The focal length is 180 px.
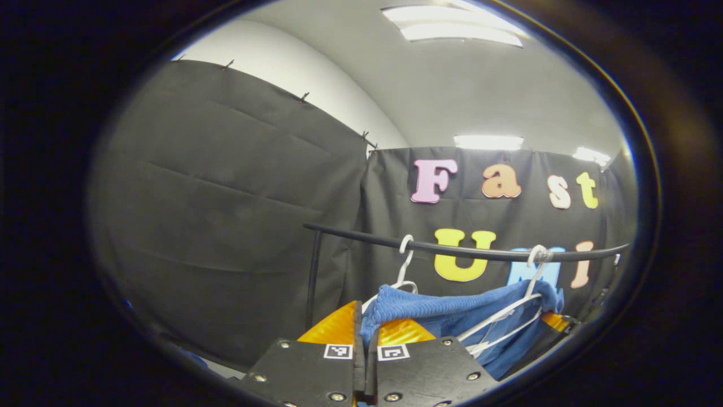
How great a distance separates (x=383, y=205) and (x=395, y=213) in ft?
0.322

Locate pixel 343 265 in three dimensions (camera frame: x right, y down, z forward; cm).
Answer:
(-10.6, 39.6, 99.9)

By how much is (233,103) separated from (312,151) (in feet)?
1.921

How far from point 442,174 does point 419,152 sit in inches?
10.16

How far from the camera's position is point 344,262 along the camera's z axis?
1.004 meters

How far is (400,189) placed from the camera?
3.605ft

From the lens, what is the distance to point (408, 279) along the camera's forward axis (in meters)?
0.848

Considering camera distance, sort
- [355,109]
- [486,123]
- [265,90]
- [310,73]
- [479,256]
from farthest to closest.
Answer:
1. [486,123]
2. [355,109]
3. [310,73]
4. [265,90]
5. [479,256]

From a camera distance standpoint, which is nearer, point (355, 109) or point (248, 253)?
point (248, 253)

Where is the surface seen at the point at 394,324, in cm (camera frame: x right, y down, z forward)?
(2.1, 8.6, 9.0)

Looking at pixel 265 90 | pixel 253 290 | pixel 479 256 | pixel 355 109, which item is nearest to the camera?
pixel 479 256

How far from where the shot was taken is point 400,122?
2.553m

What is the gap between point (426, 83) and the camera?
5.392 feet

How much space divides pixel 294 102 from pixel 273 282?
3.872ft

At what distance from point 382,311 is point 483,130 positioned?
3.255 meters

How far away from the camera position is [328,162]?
1.071 meters

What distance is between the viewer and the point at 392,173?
115.9cm

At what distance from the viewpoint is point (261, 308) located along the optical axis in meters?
0.630

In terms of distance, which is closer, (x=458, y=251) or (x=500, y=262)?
(x=458, y=251)

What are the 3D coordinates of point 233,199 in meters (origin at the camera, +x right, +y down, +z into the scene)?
(-0.539, -0.031, 0.618)

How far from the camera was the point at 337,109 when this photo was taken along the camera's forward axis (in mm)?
1353

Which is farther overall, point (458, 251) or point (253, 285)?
point (253, 285)

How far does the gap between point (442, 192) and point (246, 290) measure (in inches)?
46.31
